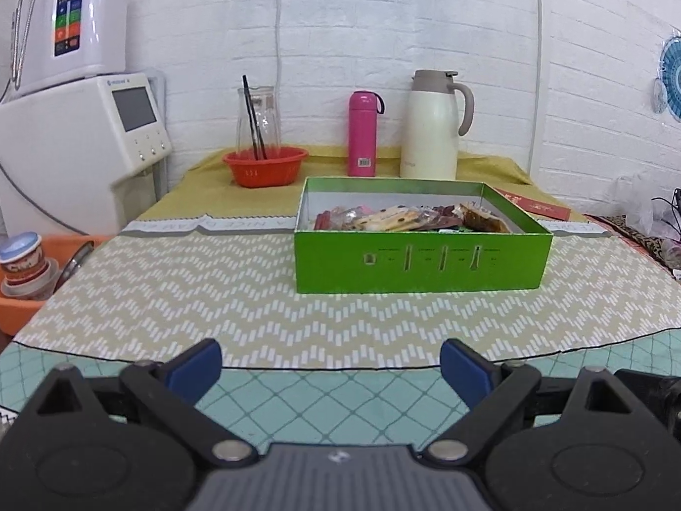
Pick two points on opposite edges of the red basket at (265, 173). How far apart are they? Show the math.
True size ≈ 14.7 cm
Edges: (231, 170), (300, 165)
Size in the image = √((300 − 231)² + (170 − 165)²) = 69 px
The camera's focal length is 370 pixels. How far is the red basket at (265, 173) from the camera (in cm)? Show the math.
Depth = focal length × true size ÷ size in the image = 370 × 14.7 ÷ 69 = 78.8 cm
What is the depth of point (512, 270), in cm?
37.6
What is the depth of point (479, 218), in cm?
39.7
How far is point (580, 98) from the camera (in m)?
0.824
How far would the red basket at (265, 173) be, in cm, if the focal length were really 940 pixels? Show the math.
Depth = focal length × true size ÷ size in the image = 940 × 14.7 ÷ 69 = 200.3 cm
